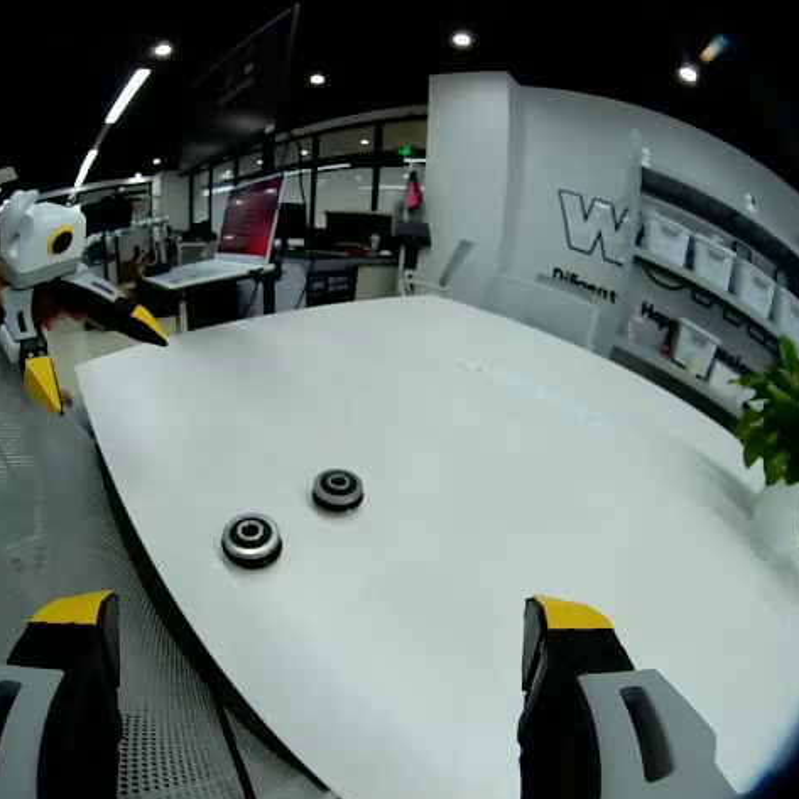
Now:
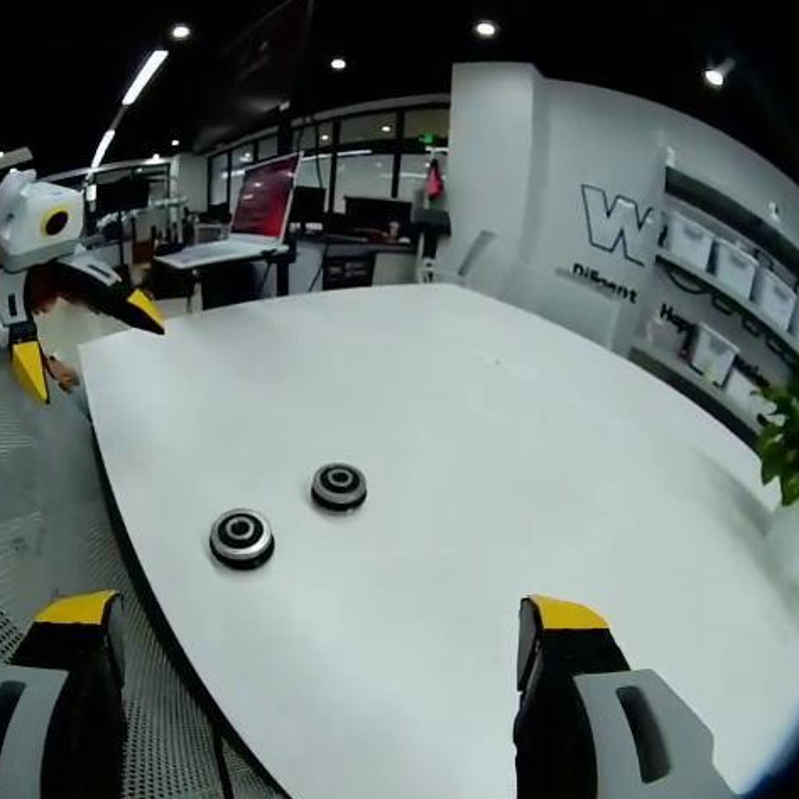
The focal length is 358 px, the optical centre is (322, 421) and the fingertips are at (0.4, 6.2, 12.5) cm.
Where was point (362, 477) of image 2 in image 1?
[358, 480]
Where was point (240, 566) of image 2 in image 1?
[251, 565]
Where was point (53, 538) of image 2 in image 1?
[67, 548]
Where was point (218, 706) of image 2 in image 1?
[245, 700]
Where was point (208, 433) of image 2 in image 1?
[211, 444]
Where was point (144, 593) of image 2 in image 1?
[158, 595]
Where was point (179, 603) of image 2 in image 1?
[196, 602]
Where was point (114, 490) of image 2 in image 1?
[123, 501]
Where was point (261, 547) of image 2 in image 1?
[270, 547]
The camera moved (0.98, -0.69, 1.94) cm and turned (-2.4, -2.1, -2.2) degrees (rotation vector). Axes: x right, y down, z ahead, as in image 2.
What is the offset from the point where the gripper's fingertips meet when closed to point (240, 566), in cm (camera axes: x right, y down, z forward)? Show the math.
Match in image 1: (251, 565)
Lens distortion: small
Corrected for the turn = (251, 565) rotated by (2.4, 2.1, 2.2) degrees = (260, 544)
Parallax in y = 544 − 566 = -22 px
Pixels from centre = 544 − 421 = 123 px
Depth = (focal length × move down − pixels from centre × move ahead) ÷ parallax = (358 × (-0.69) − 123 × 1.94) ÷ (-22) = (-247.02 − 238.62) ÷ (-22) = -485.64 ÷ (-22) = 22.1 cm
Right of the camera ≈ -5.5 cm
Down from the camera ≈ 9.7 cm
Offset = (right, down, depth) − fingertips = (-5.5, 9.7, 22.1) − (0.4, 6.2, 12.5) = (-5.9, 3.5, 9.6) cm
Between the fingers? no
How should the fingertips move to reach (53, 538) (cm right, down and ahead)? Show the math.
Match in image 1: (67, 548)
Lens distortion: too large to triangulate
Estimated depth ≈ 19.8 cm
Right of the camera ≈ -19.8 cm
Down from the camera ≈ 8.6 cm
Offset = (right, down, depth) − fingertips = (-19.8, 8.6, 19.8) − (0.4, 6.2, 12.5) = (-20.2, 2.4, 7.3) cm
Between the fingers? no
